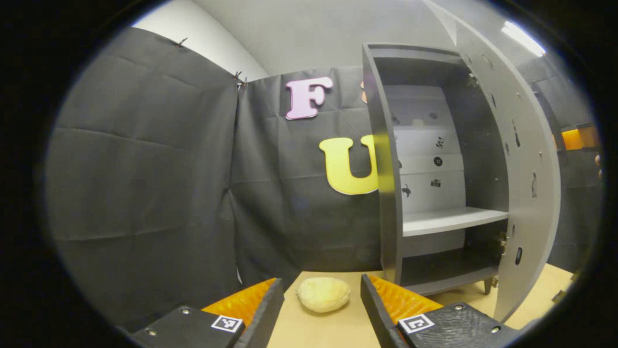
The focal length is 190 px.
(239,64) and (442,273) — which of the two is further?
(239,64)

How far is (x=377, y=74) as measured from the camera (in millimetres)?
442

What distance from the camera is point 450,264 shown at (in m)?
0.456

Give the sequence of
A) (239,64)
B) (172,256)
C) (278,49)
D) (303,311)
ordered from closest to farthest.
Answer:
(303,311), (172,256), (239,64), (278,49)

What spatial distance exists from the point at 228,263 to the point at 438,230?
950 millimetres

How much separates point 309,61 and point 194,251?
2.771 meters

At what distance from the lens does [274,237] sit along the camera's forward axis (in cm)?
93.3

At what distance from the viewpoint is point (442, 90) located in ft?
2.170

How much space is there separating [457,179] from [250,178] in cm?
100.9

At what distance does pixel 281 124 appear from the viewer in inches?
40.52

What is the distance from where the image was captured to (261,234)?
0.952 meters

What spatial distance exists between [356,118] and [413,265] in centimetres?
84.7

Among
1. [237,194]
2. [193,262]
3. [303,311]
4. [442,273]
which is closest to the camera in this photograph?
[442,273]

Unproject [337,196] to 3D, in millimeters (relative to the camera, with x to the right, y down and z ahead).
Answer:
(135, 121, 881)

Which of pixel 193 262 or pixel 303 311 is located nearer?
pixel 303 311

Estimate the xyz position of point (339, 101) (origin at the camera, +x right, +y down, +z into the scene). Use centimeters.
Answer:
(17.1, -47.8, 100.5)

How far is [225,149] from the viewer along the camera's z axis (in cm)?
97.5

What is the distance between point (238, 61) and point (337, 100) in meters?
1.553

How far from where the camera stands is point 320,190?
90.7 centimetres

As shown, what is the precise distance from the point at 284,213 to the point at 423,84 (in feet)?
3.372

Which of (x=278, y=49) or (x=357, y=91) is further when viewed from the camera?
(x=278, y=49)

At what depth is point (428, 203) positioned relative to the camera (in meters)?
0.639

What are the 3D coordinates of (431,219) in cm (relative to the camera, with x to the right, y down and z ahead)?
(37.9, 15.4, 47.4)
